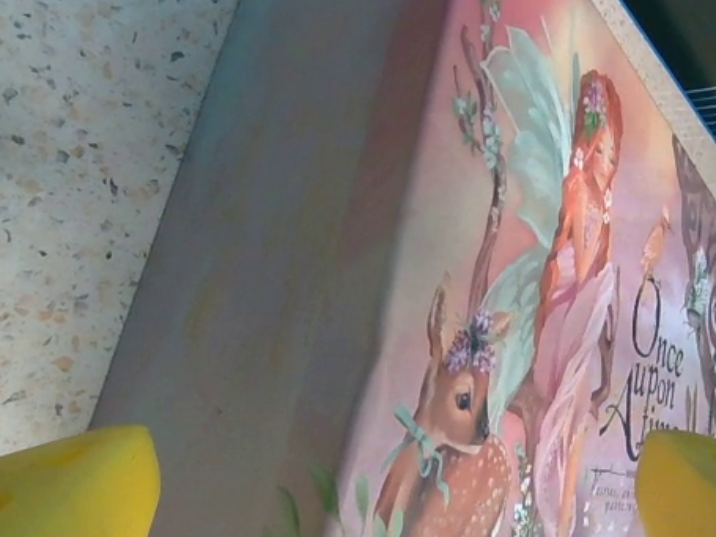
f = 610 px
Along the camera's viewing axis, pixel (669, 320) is 21.8 cm out.
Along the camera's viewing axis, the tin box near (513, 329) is 13.7 cm out.
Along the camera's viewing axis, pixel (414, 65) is 11.7 cm out.
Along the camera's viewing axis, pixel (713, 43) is 45.6 cm out.
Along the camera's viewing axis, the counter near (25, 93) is 14.1 cm out.
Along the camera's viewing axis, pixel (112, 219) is 15.8 cm out.
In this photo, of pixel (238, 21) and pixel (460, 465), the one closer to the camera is pixel (460, 465).
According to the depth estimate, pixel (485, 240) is 12.7 cm from the camera.
